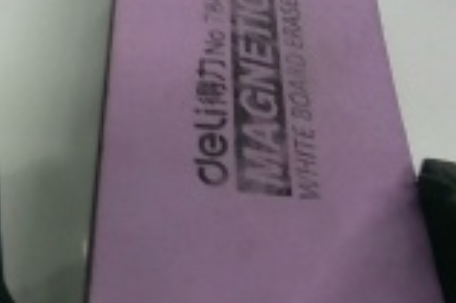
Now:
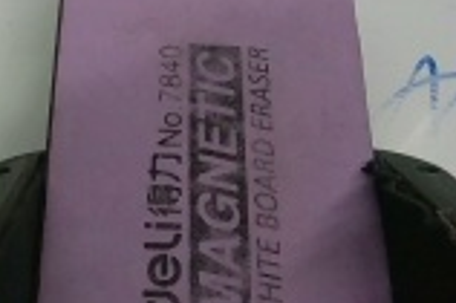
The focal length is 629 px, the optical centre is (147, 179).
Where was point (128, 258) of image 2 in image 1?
moved
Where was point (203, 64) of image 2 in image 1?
moved
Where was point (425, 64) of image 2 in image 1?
out of view
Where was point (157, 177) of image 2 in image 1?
moved
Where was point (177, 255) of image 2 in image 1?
moved
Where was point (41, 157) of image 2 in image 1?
on the gripper
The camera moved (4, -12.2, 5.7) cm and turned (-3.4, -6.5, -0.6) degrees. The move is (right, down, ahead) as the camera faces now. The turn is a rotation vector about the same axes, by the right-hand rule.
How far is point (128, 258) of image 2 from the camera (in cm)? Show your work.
In image 1: it moved, so can't triangulate
Estimated depth ≈ 8.1 cm
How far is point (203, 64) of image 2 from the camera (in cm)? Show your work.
In image 1: it moved, so can't triangulate
Estimated depth ≈ 9.3 cm
